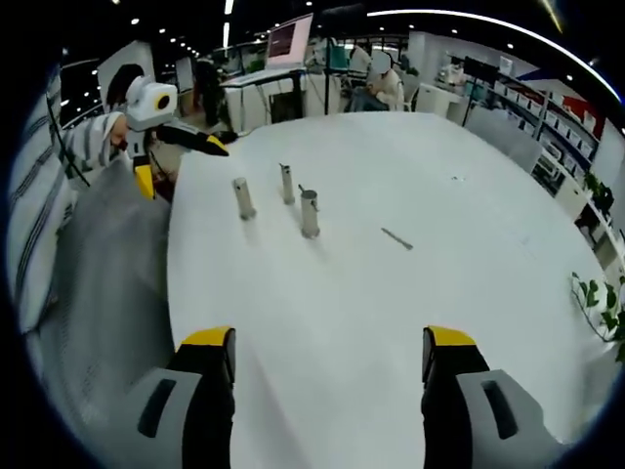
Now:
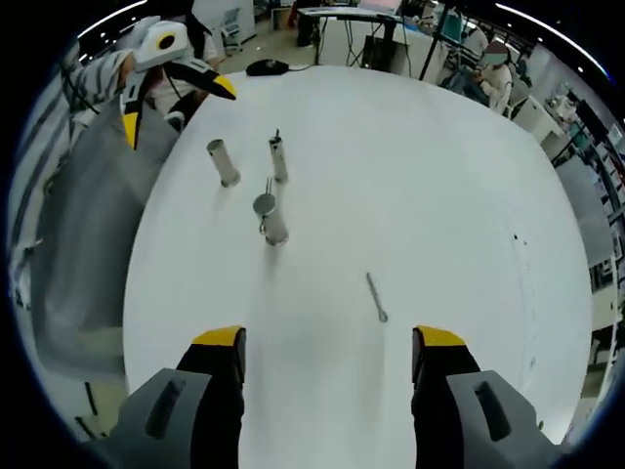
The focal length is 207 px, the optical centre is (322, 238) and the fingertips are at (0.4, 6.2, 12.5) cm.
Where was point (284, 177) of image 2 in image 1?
[291, 199]
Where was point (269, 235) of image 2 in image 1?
[307, 231]
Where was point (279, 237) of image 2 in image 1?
[314, 233]
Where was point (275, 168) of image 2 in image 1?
[286, 191]
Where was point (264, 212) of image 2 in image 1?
[311, 198]
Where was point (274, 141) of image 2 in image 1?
[286, 166]
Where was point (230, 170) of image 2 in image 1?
[249, 205]
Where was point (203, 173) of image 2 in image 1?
[218, 220]
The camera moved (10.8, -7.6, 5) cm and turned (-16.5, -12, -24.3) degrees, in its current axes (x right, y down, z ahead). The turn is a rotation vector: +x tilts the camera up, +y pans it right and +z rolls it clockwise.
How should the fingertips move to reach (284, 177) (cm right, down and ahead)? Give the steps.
In image 1: (291, 199)
Lens distortion: small
Corrected for the turn = (291, 199) rotated by (16.5, 12, 24.3) degrees = (367, 132)
Shift in x = 367 − 284 = 83 px
Pixels from centre = 367 − 322 = 45 px
Depth = (focal length × move right − pixels from centre × move ahead) / shift = (207 × 10.8 − 45 × 5) / 83 = (2235.6 − 225) / 83 = 2010.6 / 83 = 24.2 cm
Right of the camera ≈ -4.7 cm
Down from the camera ≈ -7.5 cm
From the fingertips = (right, down, depth) − fingertips = (-4.7, -7.5, 24.2) − (0.4, 6.2, 12.5) = (-5.1, -13.7, 11.7) cm
Would the fingertips close on that exact spot? no
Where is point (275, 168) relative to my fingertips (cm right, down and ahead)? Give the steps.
In image 1: (286, 191)
Lens distortion: small
Corrected for the turn = (286, 191) rotated by (16.5, 12, 24.3) degrees = (366, 121)
Shift in x = 366 − 275 = 91 px
Pixels from centre = 366 − 322 = 44 px
Depth = (focal length × move right − pixels from centre × move ahead) / shift = (207 × 10.8 − 44 × 5) / 91 = (2235.6 − 220) / 91 = 2015.6 / 91 = 22.1 cm
Right of the camera ≈ -5.3 cm
Down from the camera ≈ -8.0 cm
From the fingertips = (right, down, depth) − fingertips = (-5.3, -8.0, 22.1) − (0.4, 6.2, 12.5) = (-5.7, -14.2, 9.6) cm
Would the fingertips close on that exact spot? no
